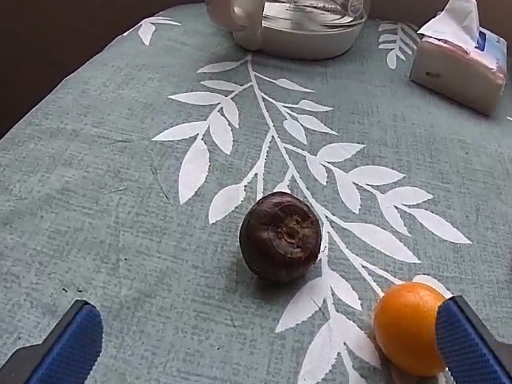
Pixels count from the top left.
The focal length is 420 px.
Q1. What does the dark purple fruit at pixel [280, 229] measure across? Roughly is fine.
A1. 4 cm

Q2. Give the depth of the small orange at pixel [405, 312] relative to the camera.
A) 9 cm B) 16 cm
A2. B)

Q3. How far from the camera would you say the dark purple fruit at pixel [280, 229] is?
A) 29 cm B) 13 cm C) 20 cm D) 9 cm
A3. C)

